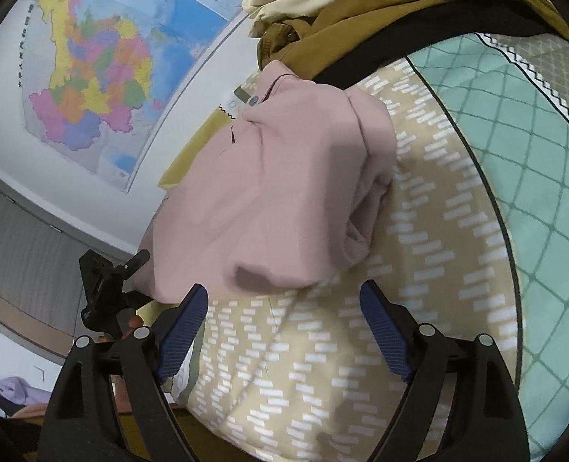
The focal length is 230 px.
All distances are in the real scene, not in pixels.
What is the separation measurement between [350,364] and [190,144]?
59.9 cm

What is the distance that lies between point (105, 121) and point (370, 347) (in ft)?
2.414

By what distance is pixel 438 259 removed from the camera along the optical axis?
94 millimetres

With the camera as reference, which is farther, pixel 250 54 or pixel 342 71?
pixel 250 54

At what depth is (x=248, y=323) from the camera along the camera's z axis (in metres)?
0.175

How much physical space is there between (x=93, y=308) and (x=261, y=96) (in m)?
0.376

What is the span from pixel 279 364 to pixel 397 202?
12.8 cm

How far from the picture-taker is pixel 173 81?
1.225 ft

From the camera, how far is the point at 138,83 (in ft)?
1.176

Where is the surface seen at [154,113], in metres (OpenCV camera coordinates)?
(-0.319, -0.290, 0.447)

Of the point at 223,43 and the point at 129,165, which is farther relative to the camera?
the point at 129,165

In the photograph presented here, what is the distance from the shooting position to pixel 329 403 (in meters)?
0.100

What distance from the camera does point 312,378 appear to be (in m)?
0.115

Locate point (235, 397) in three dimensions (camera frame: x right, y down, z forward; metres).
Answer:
(-0.040, 0.139, 0.151)

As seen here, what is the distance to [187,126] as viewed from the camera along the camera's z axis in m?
0.496

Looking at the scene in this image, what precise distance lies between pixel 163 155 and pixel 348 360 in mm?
682

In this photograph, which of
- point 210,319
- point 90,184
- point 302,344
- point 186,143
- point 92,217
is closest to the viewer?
point 302,344

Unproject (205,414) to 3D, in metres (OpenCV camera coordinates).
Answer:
(-0.078, 0.183, 0.164)

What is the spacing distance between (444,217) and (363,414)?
0.361 ft

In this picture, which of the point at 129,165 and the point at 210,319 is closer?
the point at 210,319

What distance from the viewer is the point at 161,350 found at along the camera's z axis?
0.212 feet

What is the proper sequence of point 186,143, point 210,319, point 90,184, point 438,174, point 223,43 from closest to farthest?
point 438,174, point 210,319, point 223,43, point 186,143, point 90,184

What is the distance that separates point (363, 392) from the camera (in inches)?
3.61
